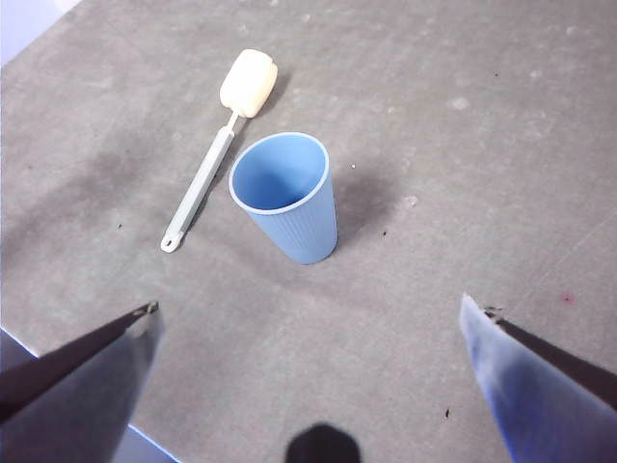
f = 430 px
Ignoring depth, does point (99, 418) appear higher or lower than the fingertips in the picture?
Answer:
Point (99, 418) is lower in the picture.
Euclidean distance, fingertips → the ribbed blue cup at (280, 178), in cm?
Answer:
The fingertips are 27.1 cm from the ribbed blue cup at (280, 178).
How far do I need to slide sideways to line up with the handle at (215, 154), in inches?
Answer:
I'd say 4.6 in left.
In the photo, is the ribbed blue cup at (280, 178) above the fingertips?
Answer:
Yes.
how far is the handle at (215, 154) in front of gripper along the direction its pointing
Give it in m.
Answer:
Something like 0.390 m.
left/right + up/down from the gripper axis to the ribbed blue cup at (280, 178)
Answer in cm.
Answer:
The alignment correction needed for the ribbed blue cup at (280, 178) in gripper coordinates is 3.2 cm left and 2.6 cm down.
